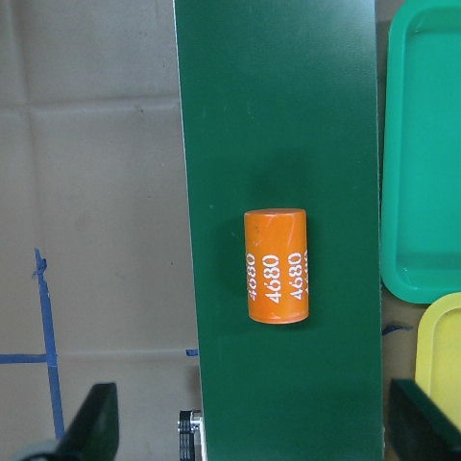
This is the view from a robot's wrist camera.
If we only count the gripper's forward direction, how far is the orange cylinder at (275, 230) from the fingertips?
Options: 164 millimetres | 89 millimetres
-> 164 millimetres
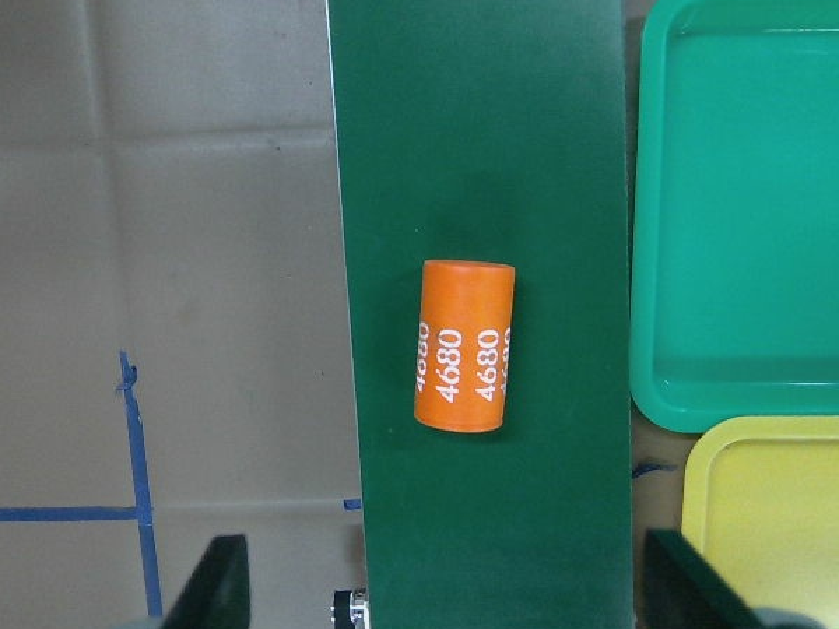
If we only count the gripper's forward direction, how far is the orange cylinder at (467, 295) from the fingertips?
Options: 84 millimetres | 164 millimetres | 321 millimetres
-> 164 millimetres
